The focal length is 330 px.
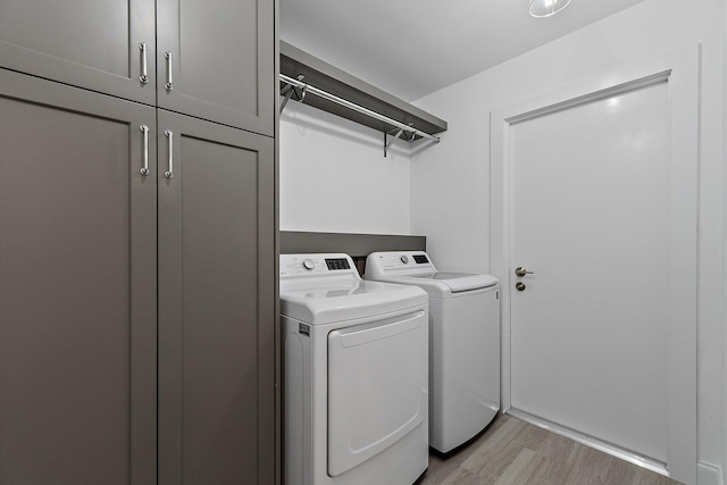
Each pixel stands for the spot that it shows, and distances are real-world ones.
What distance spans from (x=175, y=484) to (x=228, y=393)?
0.96ft

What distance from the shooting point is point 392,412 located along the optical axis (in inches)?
55.7

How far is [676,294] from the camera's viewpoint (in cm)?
160

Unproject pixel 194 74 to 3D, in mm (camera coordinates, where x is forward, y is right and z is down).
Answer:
(1088, -560, -558)

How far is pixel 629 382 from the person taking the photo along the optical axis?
179 cm

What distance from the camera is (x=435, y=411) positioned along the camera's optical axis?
5.82 feet

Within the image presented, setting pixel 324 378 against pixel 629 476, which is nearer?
pixel 324 378

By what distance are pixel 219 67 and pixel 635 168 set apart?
207 cm

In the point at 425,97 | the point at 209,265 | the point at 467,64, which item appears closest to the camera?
the point at 209,265

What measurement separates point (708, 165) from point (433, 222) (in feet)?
5.11

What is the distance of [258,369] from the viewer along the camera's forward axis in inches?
49.2

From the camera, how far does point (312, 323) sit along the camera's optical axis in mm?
1203

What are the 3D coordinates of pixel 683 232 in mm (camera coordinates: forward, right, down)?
(1576, 1538, -49)

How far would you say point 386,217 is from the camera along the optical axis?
2668 mm

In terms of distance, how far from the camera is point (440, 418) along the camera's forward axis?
175 centimetres

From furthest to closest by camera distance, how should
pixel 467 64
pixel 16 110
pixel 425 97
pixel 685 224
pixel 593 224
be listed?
pixel 425 97, pixel 467 64, pixel 593 224, pixel 685 224, pixel 16 110

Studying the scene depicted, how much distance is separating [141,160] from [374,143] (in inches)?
72.4

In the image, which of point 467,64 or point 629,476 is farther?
point 467,64

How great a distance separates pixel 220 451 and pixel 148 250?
743 mm

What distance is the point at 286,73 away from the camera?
176 cm

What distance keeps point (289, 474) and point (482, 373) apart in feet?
3.97

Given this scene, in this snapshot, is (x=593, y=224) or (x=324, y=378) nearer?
(x=324, y=378)

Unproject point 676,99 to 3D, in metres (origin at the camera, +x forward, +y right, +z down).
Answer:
(1.60, 1.52, -0.70)
